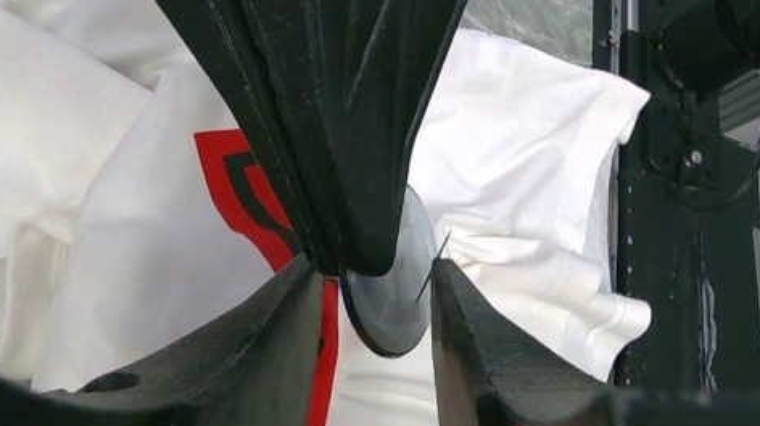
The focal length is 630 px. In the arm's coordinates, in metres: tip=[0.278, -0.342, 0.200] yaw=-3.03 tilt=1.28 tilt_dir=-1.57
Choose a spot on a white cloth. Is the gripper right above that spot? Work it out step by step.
White cloth: at (18, 36)
Spot straight below the gripper: (375, 271)
Offset right in the image ≈ -0.126 m
Offset up in the image ≈ 0.128 m
Image right, in the arm's axes = (cos(yaw), sin(yaw)) = (cos(-3.03), sin(-3.03)) = (-0.994, -0.111)
Image up, in the arm's axes = (-sin(yaw), cos(yaw)) = (0.111, -0.994)
Move = offset right * image right + offset up * image up = -0.126 * (-0.994, -0.111) + 0.128 * (0.111, -0.994) = (0.139, -0.113) m
Target = tip + move = (0.278, -0.342) + (0.139, -0.113) = (0.417, -0.455) m
Distance to move = sqrt(0.139^2 + (-0.113)^2) = 0.179 m
Lined up (within 0.02 m)? 0.179 >= 0.02, so no
